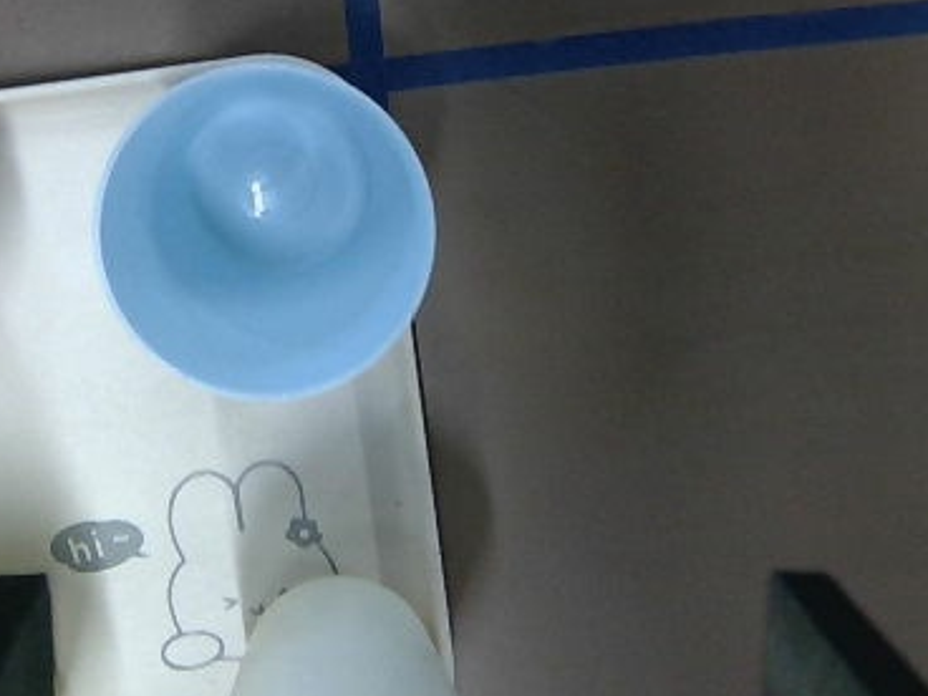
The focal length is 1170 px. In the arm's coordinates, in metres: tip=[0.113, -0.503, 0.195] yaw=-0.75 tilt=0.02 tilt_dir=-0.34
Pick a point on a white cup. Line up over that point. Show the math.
White cup: pixel (341, 689)
Where the gripper would land: (377, 378)
Offset right in the picture ≈ -0.010 m
Offset up in the picture ≈ -0.079 m
Picture right, in the arm's axes = (cos(yaw), sin(yaw)) = (cos(-0.75), sin(-0.75)) = (0.732, -0.682)
Picture up, in the arm's axes = (-sin(yaw), cos(yaw)) = (0.682, 0.732)
Move = offset right × picture right + offset up × picture up = -0.010 × (0.732, -0.682) + (-0.079) × (0.682, 0.732) = (-0.061, -0.051) m
New position = tip + move = (0.113, -0.503) + (-0.061, -0.051) = (0.052, -0.554) m
Distance to move = √((-0.061)² + (-0.051)²) = 0.080 m
Lined up already (within 0.02 m)? 0.080 ≥ 0.02, so no
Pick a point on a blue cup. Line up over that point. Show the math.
Blue cup: pixel (263, 203)
Where the gripper would land: (377, 378)
Offset right in the picture ≈ -0.028 m
Offset up in the picture ≈ 0.031 m
Picture right, in the arm's axes = (cos(yaw), sin(yaw)) = (cos(-0.75), sin(-0.75)) = (0.732, -0.682)
Picture up, in the arm's axes = (-sin(yaw), cos(yaw)) = (0.682, 0.732)
Move = offset right × picture right + offset up × picture up = -0.028 × (0.732, -0.682) + 0.031 × (0.682, 0.732) = (0.001, 0.042) m
New position = tip + move = (0.113, -0.503) + (0.001, 0.042) = (0.114, -0.461) m
Distance to move = √(0.001² + 0.042²) = 0.042 m
Lined up already (within 0.02 m)? 0.042 ≥ 0.02, so no
